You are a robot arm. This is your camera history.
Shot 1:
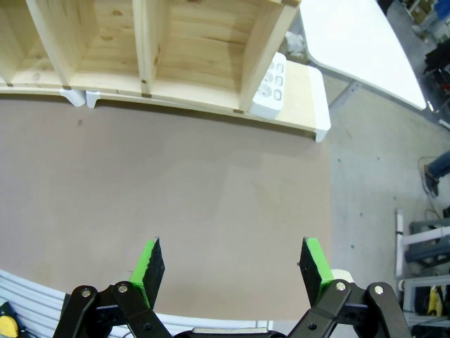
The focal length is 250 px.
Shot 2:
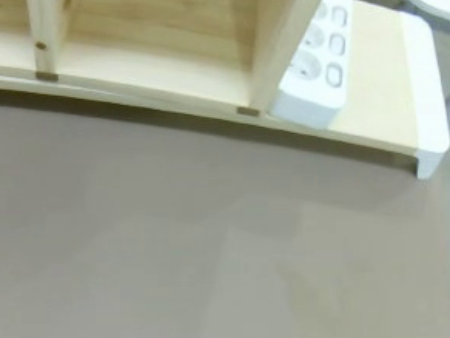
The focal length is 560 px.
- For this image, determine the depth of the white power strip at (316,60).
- 52.7 cm
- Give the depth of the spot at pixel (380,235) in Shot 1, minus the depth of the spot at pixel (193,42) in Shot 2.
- 105.2 cm
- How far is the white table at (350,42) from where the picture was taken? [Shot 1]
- 81.2 cm
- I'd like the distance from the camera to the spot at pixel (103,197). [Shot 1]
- 45.8 cm
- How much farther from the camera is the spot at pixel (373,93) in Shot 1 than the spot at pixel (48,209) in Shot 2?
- 158.2 cm
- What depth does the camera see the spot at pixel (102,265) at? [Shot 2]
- 48.7 cm
